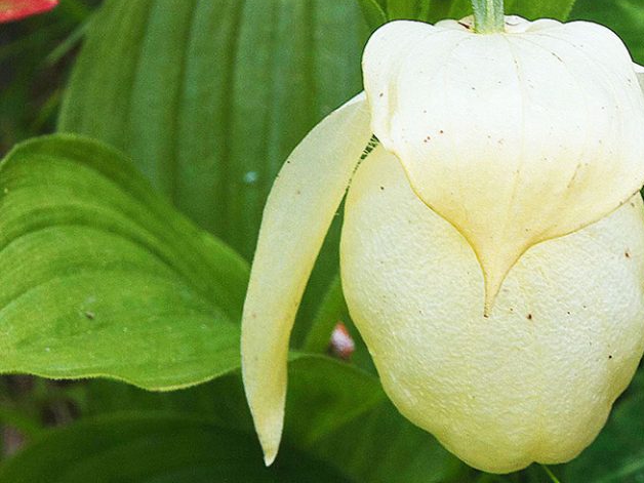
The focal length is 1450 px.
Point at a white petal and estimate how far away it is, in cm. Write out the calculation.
Location: (293, 255)
Edges: (266, 461), (349, 102)
Span in the image = √((349 − 266)² + (461 − 102)²) = 368 px
True span ≈ 5.0 cm
Depth = focal length × true span / span in the image = 1450 × 5.0 / 368 = 19.7 cm
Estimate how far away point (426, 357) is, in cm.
18.4
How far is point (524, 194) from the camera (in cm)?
16.3
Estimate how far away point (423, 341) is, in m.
0.183
